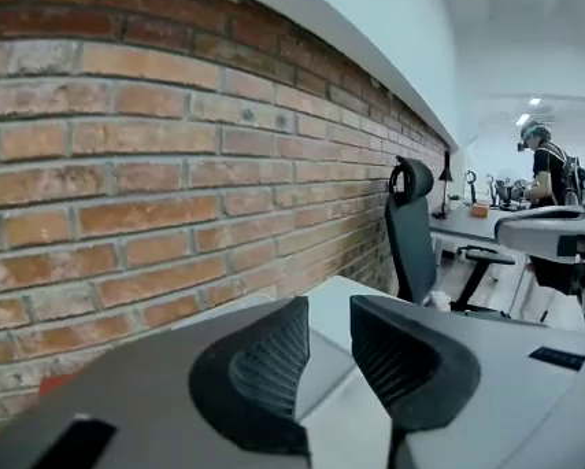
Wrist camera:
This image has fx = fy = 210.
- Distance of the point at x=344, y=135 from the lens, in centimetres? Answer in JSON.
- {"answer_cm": 54.5}
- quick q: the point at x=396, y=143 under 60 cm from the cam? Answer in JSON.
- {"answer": false}
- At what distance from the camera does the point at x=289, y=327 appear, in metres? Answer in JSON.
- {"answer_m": 0.097}
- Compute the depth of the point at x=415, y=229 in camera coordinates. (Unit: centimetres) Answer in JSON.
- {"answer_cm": 65.8}
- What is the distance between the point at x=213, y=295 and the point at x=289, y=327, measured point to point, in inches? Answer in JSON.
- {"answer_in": 13.8}
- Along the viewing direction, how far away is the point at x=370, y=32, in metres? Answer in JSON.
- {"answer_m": 0.315}
